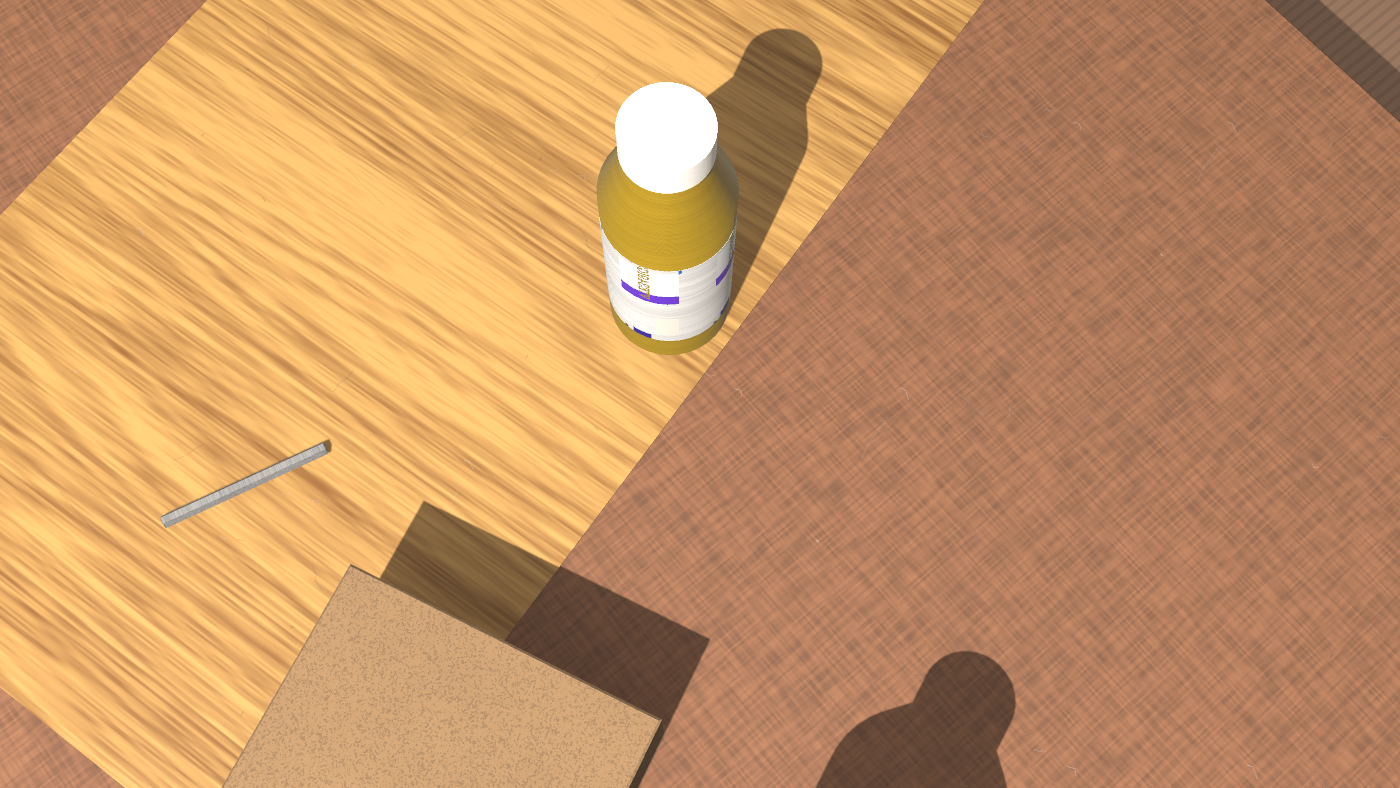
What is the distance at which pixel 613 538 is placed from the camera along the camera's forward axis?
1.663 ft

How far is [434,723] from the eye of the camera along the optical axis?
437mm

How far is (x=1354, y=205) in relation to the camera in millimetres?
553

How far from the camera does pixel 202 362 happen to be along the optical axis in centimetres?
52.5

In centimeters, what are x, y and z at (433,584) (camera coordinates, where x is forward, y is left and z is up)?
(50.0, 9.4, -6.8)

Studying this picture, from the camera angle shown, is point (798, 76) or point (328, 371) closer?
point (328, 371)

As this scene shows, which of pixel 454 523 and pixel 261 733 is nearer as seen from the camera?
pixel 261 733

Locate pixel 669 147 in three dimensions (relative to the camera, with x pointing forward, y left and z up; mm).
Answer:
(410, 9, 72)

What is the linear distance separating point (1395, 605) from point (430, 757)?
34.0 cm

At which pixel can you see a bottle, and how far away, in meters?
[668, 220], 0.431 meters

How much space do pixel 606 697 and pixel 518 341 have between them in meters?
0.15

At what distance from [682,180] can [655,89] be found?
2.9 cm

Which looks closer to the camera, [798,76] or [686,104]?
[686,104]

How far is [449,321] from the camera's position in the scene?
532 mm

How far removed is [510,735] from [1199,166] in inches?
13.57

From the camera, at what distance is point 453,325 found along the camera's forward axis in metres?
0.53

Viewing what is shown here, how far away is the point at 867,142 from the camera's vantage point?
55.8cm

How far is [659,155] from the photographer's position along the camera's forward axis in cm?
40.9
